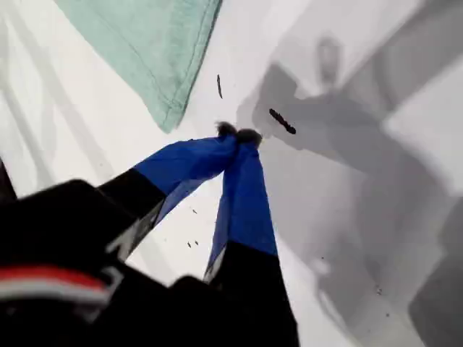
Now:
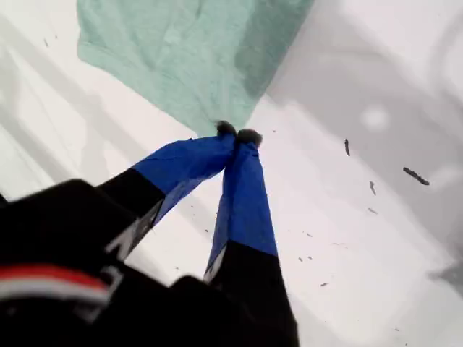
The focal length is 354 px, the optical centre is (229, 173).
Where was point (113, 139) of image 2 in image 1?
[40, 102]
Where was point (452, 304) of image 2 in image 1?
[308, 311]
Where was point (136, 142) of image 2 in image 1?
[54, 105]
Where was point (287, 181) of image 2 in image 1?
[155, 143]
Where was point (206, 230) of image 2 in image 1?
hidden
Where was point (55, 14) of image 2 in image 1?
out of view
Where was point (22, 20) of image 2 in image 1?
out of view
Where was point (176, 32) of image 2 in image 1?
out of view
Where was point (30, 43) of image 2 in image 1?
out of view
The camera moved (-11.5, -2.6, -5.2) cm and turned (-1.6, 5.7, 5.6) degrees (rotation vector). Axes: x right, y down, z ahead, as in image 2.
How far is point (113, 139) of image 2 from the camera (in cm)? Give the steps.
Match in image 1: (40, 102)
Lens distortion: small
With the camera's turn undone = (40, 102) rotated by (1.6, -5.7, -5.6) degrees = (-16, 109)
Disparity in x = -16 - 113 = -129 px
Pixels from centre = -16 - 229 = -245 px
Depth = (focal length * move right - pixels from centre * move ahead) / disparity = (354 * (-11.5) - (-245) * (-5.2)) / (-129) = (-4071 - 1274) / (-129) = -5345 / (-129) = 41.4 cm
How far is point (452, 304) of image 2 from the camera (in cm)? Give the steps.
Match in image 1: (308, 311)
Lens distortion: small
With the camera's turn undone = (308, 311) rotated by (1.6, -5.7, -5.6) degrees = (283, 291)
Disparity in x = 283 - 452 = -169 px
Pixels from centre = 283 - 229 = 54 px
Depth = (focal length * move right - pixels from centre * move ahead) / disparity = (354 * (-11.5) - 54 * (-5.2)) / (-169) = (-4071 - (-280.8)) / (-169) = -3790.2 / (-169) = 22.4 cm
